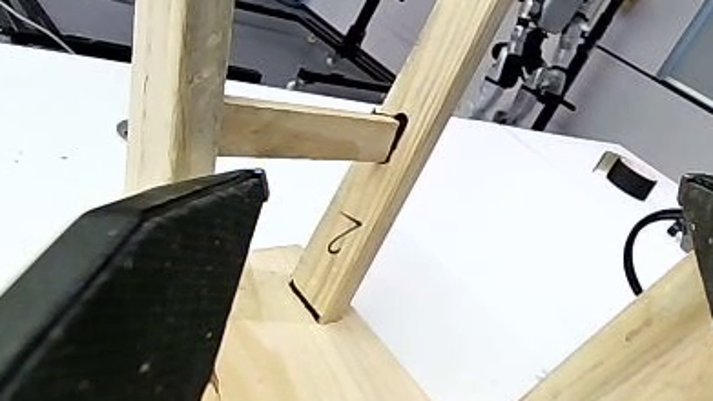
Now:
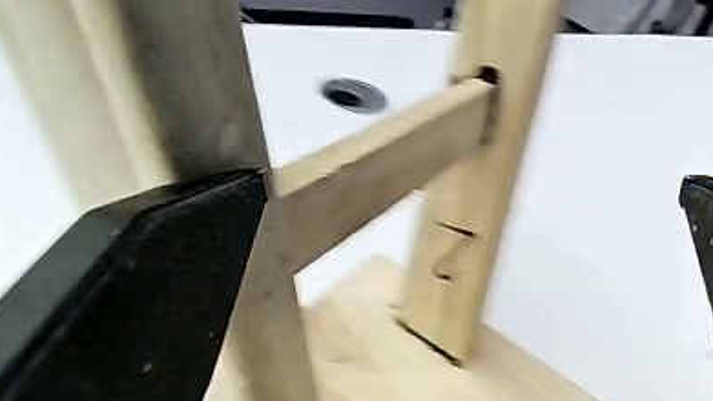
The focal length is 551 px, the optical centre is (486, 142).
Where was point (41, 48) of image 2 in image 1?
moved
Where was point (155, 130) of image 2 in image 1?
moved
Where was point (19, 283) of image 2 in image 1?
on the gripper
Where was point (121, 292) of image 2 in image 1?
on the gripper
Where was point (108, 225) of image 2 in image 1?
on the gripper
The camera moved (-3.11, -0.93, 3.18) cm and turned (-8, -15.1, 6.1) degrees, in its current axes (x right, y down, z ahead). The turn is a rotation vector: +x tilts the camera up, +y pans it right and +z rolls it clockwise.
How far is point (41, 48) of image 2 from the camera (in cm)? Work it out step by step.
In image 1: it moved, so can't triangulate
Depth by eye ≈ 8.1 cm
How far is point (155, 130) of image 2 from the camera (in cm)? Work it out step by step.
In image 1: it moved, so can't triangulate
Depth by eye ≈ 7.9 cm
